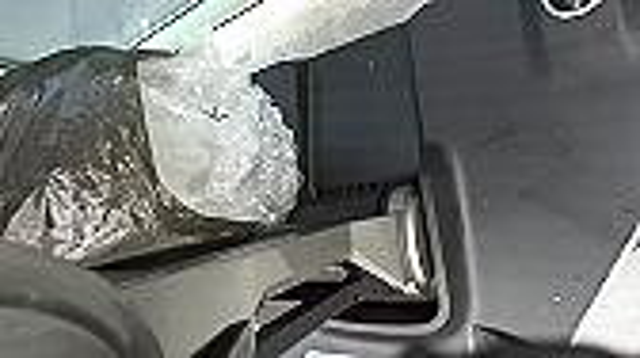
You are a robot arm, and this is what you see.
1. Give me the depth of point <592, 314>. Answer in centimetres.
Approx. 32.8 centimetres
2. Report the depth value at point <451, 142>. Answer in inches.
Approx. 15.5 inches
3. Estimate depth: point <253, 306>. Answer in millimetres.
Approx. 181 millimetres
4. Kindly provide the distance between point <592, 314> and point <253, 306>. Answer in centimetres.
Approx. 33.7 centimetres
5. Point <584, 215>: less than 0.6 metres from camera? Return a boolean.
True
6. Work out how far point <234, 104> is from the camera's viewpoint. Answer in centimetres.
Approx. 32.2 centimetres
